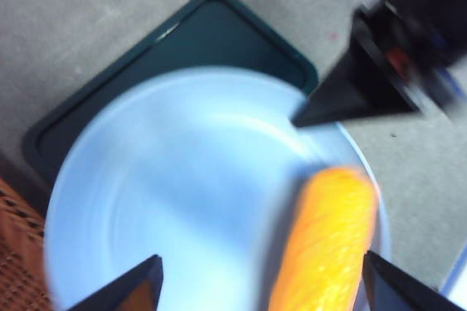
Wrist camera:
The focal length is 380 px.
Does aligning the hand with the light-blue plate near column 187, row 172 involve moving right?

nope

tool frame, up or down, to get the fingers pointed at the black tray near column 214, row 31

up

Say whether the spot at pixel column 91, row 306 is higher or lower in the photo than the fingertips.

lower

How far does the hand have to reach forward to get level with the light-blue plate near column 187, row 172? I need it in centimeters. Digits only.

12.8

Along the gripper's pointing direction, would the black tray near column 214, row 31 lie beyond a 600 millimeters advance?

nope

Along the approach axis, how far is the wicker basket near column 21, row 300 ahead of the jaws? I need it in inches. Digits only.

5.5

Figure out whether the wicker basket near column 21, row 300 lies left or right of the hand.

left

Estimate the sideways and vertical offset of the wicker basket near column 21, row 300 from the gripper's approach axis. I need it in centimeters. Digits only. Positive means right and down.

-19.3, 12.9

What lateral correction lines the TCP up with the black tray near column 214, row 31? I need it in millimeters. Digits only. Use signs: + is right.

-55

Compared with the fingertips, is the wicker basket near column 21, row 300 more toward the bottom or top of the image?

bottom

